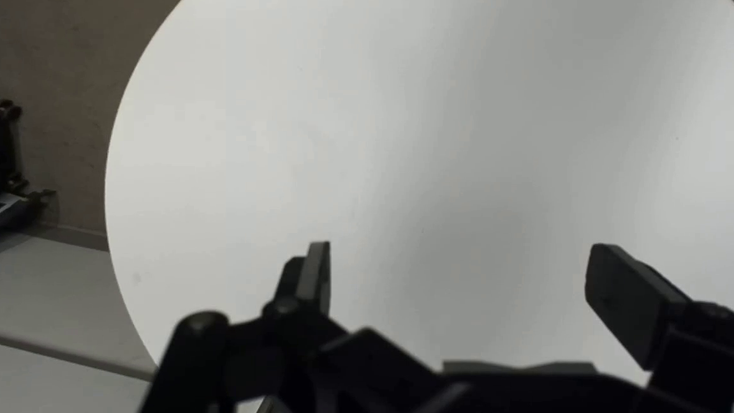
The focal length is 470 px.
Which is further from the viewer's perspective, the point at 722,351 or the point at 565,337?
the point at 565,337

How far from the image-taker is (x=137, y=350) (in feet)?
3.65

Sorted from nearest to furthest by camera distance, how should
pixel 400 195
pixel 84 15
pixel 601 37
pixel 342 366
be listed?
pixel 342 366, pixel 601 37, pixel 400 195, pixel 84 15

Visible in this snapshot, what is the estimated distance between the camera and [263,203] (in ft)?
2.12

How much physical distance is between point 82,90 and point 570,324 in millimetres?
1569

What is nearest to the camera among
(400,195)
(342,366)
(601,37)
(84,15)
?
(342,366)

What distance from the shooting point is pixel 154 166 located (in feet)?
2.19

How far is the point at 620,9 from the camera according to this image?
483mm

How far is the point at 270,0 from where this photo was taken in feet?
1.83

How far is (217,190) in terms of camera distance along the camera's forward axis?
655mm

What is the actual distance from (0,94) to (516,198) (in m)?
1.77

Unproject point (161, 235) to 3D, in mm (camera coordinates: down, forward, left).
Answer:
(43, 701, 307)

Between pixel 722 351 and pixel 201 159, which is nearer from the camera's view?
pixel 722 351

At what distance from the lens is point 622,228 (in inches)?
21.74

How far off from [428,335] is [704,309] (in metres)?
0.56

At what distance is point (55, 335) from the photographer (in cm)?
114.4

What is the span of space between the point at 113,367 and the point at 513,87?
103.7 centimetres

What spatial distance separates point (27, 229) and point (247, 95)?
1488mm

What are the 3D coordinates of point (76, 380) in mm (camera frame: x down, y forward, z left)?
(374, 1010, 626)

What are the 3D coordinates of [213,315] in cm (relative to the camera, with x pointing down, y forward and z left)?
(2.6, 11.0, 3.6)

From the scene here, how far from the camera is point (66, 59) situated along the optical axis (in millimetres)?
1482

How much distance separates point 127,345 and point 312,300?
119.3 cm

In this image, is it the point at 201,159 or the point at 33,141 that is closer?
the point at 201,159
